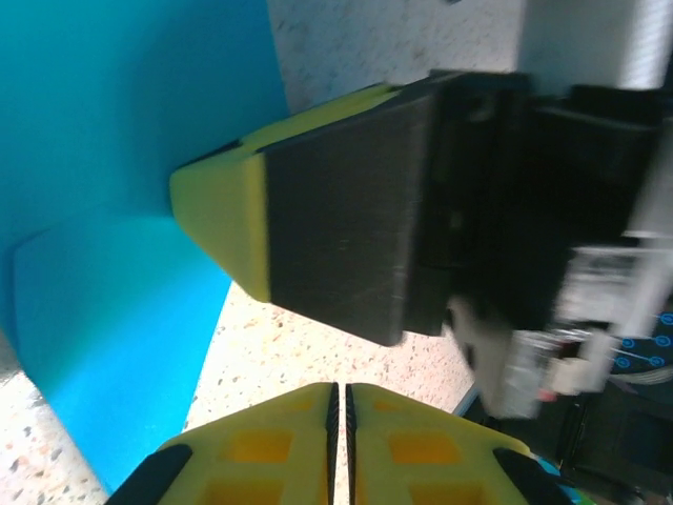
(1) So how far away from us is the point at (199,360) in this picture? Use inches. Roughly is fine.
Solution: 5 in
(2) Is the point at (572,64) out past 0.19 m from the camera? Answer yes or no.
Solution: no
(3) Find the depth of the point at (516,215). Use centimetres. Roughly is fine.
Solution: 9 cm
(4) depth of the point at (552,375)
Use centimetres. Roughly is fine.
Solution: 8 cm
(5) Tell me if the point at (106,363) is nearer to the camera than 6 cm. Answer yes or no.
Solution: no
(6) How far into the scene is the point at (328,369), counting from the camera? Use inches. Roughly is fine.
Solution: 7 in
